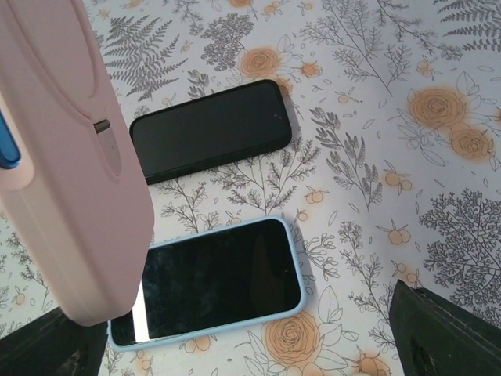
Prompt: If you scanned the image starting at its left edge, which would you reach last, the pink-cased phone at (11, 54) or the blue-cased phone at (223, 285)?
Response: the blue-cased phone

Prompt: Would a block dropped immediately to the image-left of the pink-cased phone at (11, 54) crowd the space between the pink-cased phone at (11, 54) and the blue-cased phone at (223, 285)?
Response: no

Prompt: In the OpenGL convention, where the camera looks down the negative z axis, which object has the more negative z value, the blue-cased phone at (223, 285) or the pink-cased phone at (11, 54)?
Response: the blue-cased phone

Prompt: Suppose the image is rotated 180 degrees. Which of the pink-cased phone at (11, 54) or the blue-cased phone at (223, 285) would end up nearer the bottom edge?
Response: the pink-cased phone

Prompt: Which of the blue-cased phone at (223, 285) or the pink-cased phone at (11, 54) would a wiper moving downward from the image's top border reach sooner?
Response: the pink-cased phone

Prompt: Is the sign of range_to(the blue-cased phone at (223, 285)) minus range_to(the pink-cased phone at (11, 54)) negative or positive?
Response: positive

